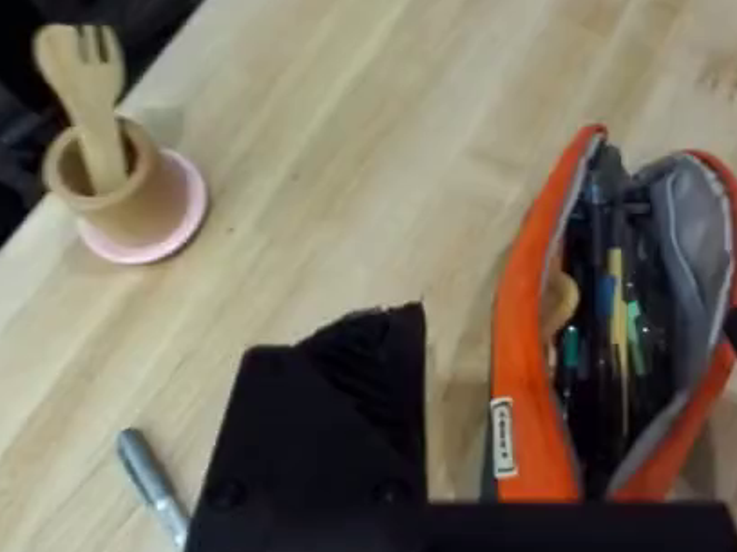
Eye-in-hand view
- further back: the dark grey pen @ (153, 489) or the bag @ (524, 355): The dark grey pen.
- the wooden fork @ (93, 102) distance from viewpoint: 363mm.
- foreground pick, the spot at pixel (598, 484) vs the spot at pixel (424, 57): The spot at pixel (598, 484).
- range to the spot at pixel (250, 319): 400mm.
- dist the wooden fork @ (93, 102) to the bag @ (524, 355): 261mm.
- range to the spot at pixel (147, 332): 406mm.
